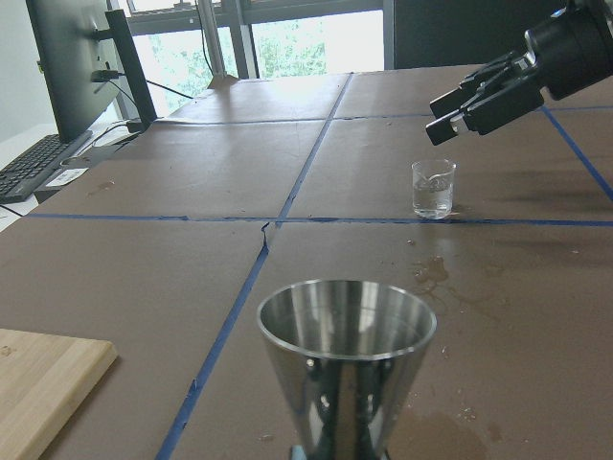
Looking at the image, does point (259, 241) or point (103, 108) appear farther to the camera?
point (103, 108)

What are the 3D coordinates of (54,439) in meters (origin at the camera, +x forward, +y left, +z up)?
(0.325, 0.186, -0.152)

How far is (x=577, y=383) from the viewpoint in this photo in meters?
0.318

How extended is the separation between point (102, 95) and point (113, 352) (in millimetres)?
816

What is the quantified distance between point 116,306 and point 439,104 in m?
0.412

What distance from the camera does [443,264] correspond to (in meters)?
0.454

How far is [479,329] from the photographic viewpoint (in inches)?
14.74

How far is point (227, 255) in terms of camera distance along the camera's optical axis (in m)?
0.514

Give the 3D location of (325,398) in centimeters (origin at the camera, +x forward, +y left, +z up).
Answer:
(17.3, -0.7, -6.4)

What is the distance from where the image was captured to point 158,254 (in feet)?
1.746

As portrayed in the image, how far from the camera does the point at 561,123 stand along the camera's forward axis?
744 millimetres

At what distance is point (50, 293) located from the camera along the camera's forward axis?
0.486 meters

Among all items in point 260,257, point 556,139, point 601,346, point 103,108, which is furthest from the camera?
point 103,108

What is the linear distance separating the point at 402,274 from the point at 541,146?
386mm

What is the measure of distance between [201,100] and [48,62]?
1.395ft

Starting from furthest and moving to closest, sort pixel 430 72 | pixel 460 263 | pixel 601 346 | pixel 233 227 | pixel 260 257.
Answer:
pixel 430 72 > pixel 233 227 > pixel 260 257 > pixel 460 263 > pixel 601 346

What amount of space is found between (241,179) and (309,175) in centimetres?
10.7

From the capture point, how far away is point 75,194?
714 mm

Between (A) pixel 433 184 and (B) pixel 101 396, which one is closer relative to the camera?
(B) pixel 101 396

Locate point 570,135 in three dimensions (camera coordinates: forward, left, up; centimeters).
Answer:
(69.8, -41.4, 15.2)

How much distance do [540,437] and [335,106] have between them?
31.46 inches

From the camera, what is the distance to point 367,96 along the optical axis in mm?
1017
